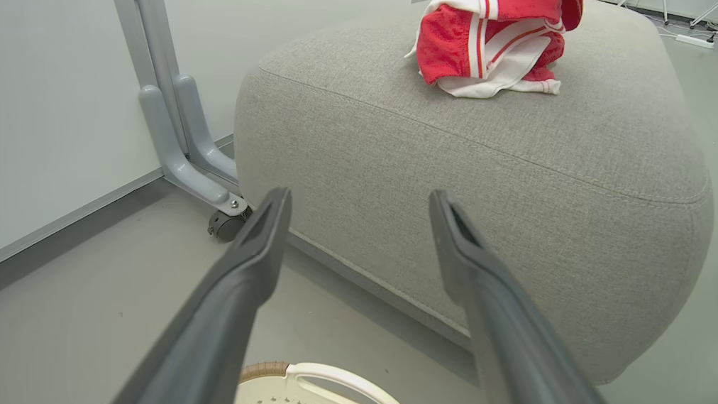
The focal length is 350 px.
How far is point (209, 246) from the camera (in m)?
0.62
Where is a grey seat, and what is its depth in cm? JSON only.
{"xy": [572, 168], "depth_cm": 29.6}
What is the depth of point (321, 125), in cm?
39.5
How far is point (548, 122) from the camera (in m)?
0.32
